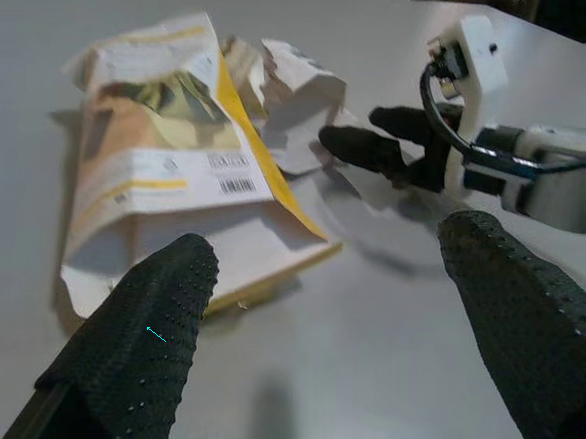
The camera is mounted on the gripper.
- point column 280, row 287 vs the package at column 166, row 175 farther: Point column 280, row 287.
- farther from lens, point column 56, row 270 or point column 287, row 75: Point column 287, row 75.
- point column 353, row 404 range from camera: 154 millimeters.
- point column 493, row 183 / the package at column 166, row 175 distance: 183 millimeters.
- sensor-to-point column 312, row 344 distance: 166 millimeters.
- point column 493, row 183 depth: 219 millimeters.
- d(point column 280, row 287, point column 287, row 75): 143 millimeters.
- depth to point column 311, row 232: 181 millimeters.
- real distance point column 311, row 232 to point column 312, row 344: 52 millimeters.
